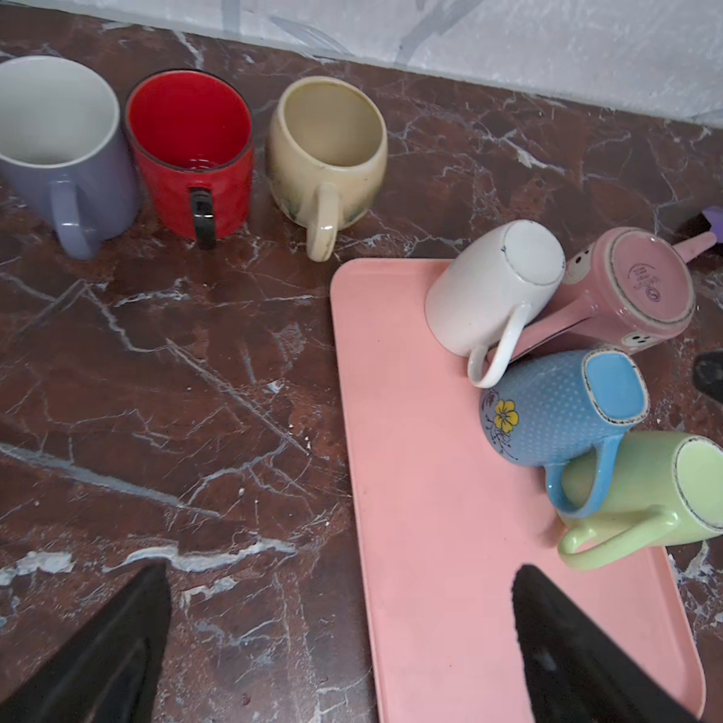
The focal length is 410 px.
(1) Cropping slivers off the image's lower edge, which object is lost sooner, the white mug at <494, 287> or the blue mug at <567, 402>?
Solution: The blue mug.
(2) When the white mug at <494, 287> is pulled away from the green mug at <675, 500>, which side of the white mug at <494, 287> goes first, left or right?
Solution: Left.
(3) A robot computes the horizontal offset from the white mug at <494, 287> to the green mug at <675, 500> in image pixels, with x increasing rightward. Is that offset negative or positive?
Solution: Positive.
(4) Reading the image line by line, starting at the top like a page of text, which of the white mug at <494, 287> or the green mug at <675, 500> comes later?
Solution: The green mug.
